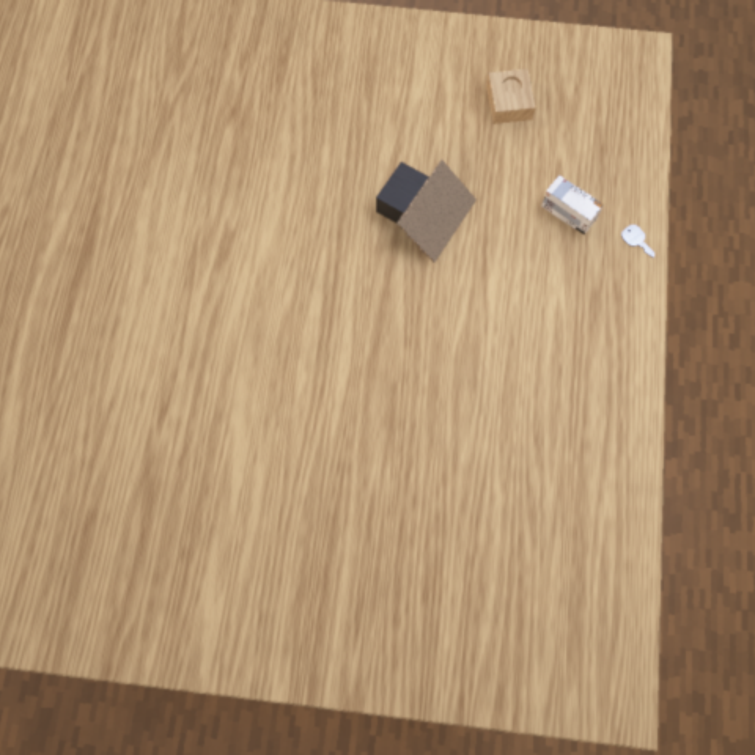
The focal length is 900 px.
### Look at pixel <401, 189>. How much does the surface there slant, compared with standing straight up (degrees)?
90

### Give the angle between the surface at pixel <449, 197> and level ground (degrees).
41

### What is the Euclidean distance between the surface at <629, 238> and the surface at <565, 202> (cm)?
10.0

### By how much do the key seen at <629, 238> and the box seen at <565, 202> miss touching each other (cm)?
3.7

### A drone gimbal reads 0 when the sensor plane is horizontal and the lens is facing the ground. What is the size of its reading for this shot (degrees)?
18

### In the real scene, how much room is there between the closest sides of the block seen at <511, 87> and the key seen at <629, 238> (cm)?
19.8

